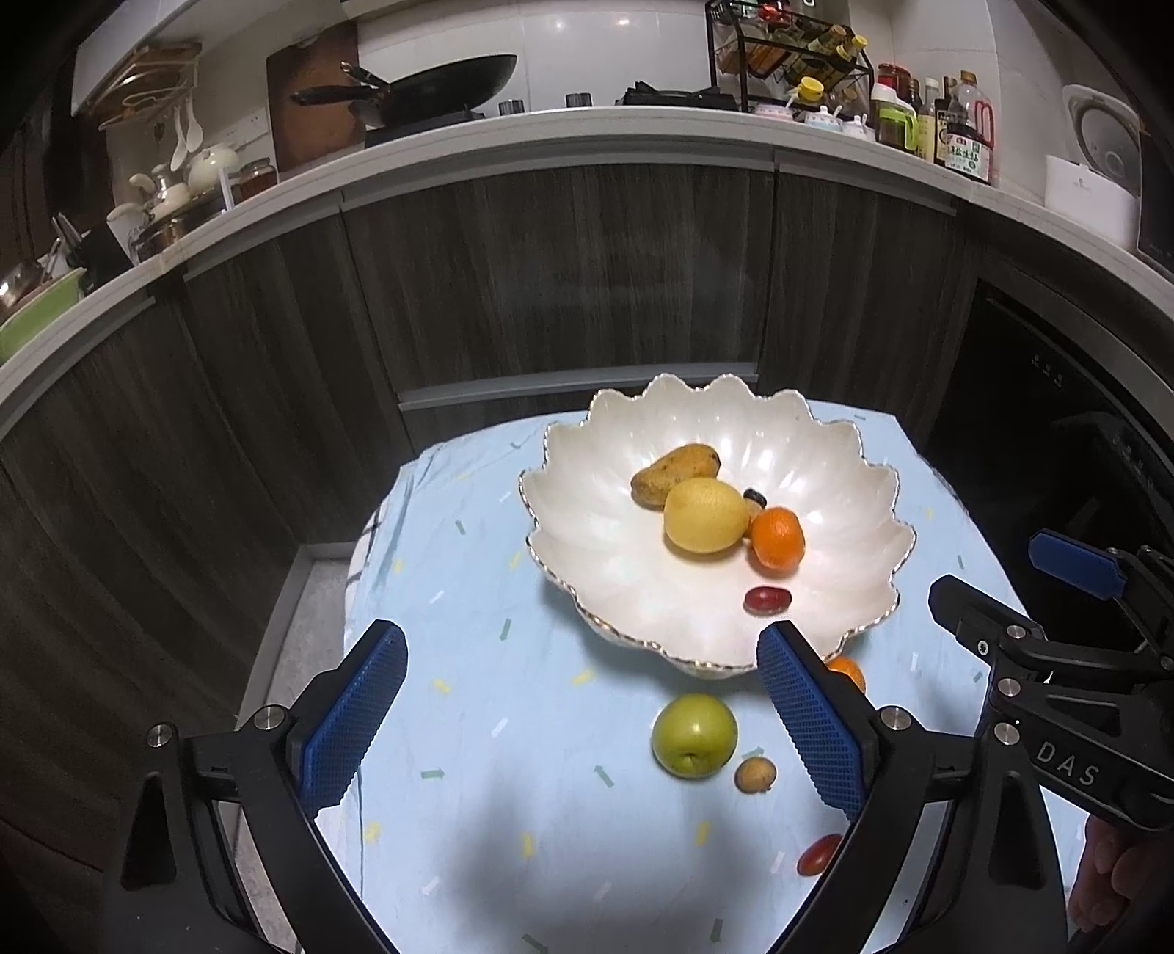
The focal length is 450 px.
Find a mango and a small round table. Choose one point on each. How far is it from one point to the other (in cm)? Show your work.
Mango: at (676, 474), depth ~ 34.6 cm
Small round table: at (456, 588), depth ~ 32.4 cm
Offset across the image ~ 18.8 cm
Depth offset = 34.6 - 32.4 = 2.2 cm
Total distance = sqrt(offset across the image**2 + depth offset**2) = sqrt(18.8**2 + 2.2**2) = 18.9 cm
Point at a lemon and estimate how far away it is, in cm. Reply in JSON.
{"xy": [706, 516], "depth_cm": 30.0}
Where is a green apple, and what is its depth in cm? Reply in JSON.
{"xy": [694, 736], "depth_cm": 20.2}
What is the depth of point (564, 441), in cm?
35.7
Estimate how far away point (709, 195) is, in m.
0.474
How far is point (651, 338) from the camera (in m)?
0.624
